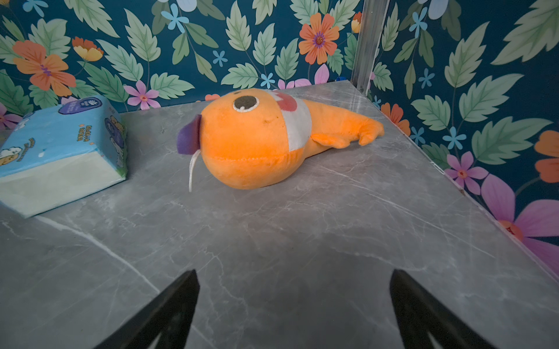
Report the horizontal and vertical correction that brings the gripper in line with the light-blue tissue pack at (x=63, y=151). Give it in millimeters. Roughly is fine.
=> left 238; up 10
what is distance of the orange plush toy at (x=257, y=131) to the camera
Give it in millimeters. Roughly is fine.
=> 168
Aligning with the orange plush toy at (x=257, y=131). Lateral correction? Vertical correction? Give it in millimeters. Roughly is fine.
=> left 28; up 39
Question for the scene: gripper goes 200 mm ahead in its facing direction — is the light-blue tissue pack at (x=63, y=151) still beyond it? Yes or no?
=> No
